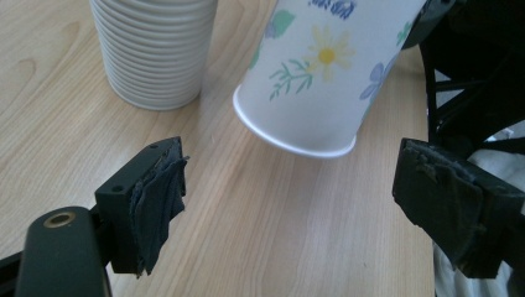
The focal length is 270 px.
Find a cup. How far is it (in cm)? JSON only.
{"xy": [327, 52], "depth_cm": 9.8}
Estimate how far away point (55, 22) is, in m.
0.215
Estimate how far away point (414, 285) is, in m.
0.205
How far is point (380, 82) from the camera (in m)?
0.111
